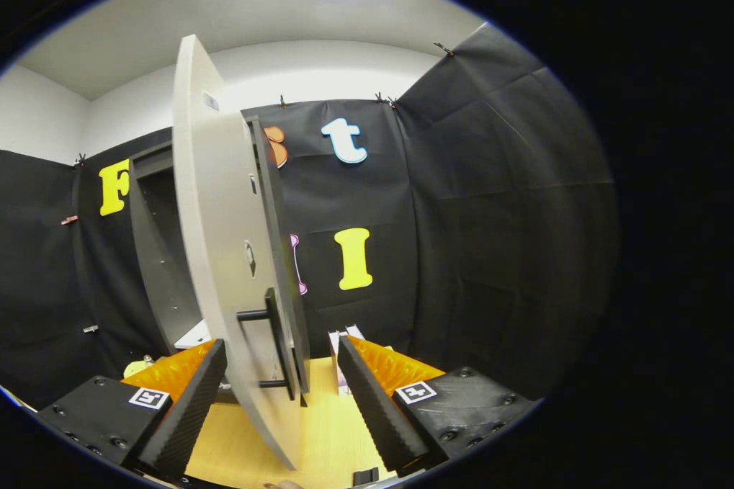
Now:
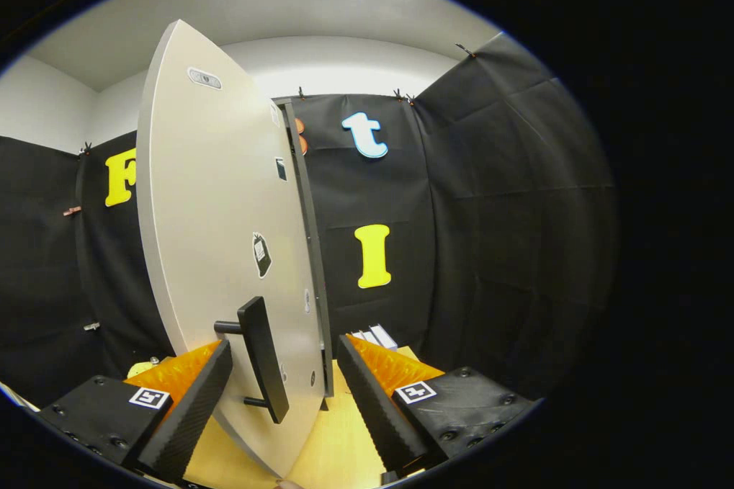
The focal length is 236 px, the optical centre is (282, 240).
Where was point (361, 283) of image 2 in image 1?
[342, 285]
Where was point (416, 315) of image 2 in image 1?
[400, 315]
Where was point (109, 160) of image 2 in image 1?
[102, 171]
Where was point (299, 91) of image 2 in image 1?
[280, 100]
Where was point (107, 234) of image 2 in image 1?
[102, 241]
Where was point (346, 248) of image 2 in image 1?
[327, 251]
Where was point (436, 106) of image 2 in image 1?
[416, 108]
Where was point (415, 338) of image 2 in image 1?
[400, 339]
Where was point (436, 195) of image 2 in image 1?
[417, 197]
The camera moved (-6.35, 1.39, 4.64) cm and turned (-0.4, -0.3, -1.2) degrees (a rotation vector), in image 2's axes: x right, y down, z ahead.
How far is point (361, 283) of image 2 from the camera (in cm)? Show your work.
In image 1: (342, 285)
Lens distortion: too large to triangulate
Estimated depth ~ 89.6 cm
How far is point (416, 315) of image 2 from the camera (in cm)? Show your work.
In image 1: (400, 315)
Lens distortion: too large to triangulate
Estimated depth ~ 89.6 cm
